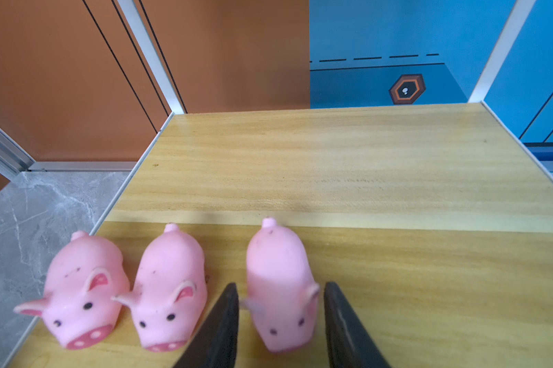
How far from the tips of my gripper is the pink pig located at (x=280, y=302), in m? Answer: approx 0.008 meters
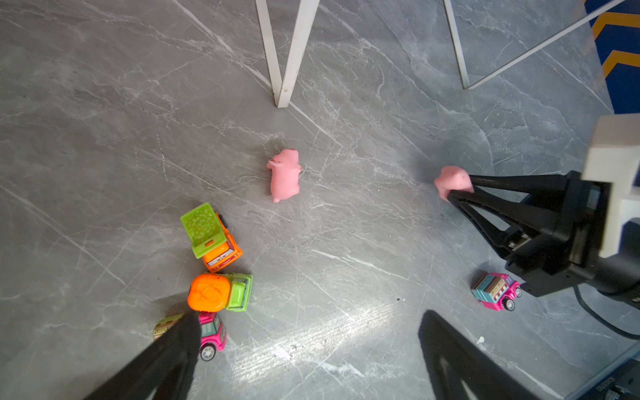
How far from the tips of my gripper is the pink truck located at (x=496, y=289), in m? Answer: approx 0.291 meters
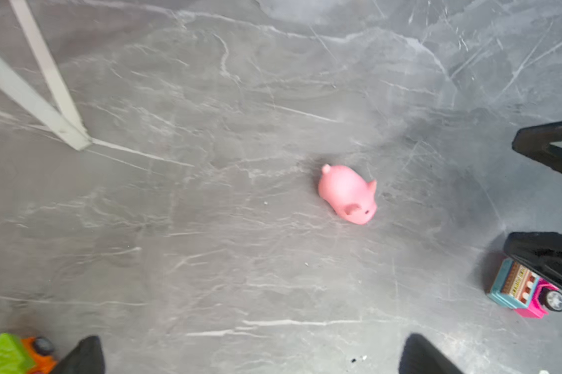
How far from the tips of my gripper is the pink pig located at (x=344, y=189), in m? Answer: approx 0.164 meters
